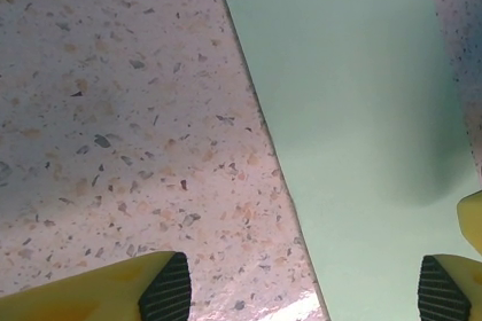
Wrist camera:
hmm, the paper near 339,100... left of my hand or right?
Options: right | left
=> right
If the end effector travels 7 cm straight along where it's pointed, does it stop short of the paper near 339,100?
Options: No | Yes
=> Yes
